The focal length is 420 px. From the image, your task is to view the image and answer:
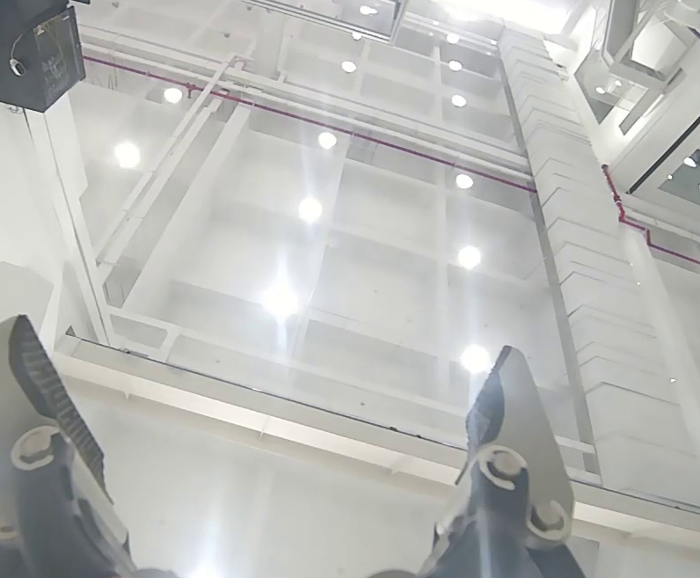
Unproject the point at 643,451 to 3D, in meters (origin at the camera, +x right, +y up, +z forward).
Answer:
(1.865, -1.035, 2.818)

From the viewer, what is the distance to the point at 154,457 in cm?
263.7

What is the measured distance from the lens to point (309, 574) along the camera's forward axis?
2490mm

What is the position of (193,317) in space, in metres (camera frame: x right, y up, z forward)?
(-1.251, -0.220, 3.251)

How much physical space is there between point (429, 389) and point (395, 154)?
2.911 m

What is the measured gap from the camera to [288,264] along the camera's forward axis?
3.711 m

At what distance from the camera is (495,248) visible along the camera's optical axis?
478.4 centimetres

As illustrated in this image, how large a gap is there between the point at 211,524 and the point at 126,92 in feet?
14.397

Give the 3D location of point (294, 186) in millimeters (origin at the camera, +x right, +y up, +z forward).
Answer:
(-559, 1015, 4259)

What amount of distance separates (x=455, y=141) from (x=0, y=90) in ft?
15.492

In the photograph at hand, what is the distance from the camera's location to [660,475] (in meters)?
2.746

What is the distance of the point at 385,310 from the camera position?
12.011 feet

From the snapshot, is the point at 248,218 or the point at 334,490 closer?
the point at 334,490

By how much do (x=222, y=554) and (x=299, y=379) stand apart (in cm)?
123.3

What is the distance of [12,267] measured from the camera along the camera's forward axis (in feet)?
5.735

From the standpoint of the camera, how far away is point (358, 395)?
118.37 inches

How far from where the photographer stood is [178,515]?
2471 mm

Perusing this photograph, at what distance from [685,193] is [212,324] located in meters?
5.994

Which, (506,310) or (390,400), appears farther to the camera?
(506,310)

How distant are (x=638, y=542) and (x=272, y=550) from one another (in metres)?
2.294
